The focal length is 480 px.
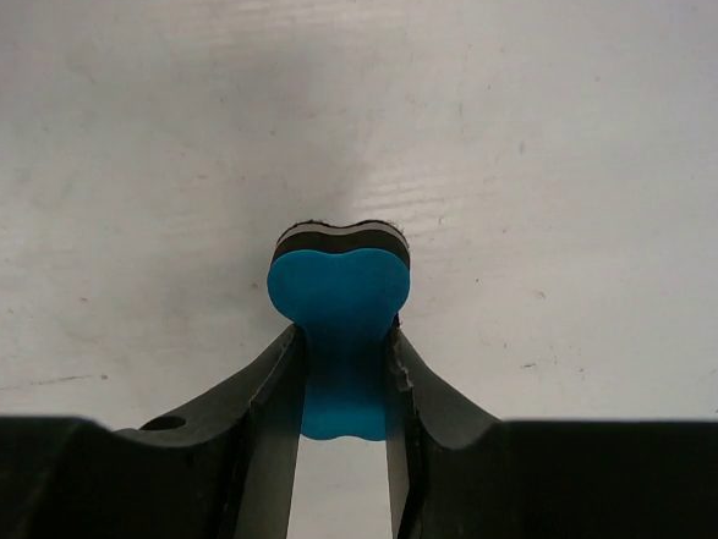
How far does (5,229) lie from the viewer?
16.6cm

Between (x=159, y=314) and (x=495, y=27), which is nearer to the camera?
(x=495, y=27)

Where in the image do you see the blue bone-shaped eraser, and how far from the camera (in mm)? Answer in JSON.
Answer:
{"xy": [339, 337], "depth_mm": 134}

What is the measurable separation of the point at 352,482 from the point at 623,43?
223mm

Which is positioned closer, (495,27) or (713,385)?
(495,27)

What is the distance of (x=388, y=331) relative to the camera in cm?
13.6

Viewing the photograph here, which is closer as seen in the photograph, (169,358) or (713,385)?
(169,358)

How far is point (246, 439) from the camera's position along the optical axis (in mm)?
75

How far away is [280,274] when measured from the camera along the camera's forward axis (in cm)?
12.5

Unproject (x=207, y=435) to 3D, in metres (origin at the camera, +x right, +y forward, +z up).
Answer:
(-0.021, 0.065, -0.023)

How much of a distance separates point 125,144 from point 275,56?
0.058m

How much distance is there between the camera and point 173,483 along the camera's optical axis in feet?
0.163

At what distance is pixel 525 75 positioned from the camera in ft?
0.569

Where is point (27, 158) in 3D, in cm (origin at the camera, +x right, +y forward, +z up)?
(-10.9, 15.9, 3.7)

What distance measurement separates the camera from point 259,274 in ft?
0.614

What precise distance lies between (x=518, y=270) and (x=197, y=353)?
139 millimetres

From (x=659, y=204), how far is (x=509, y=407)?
0.115 m

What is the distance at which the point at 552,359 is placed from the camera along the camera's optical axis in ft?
0.742
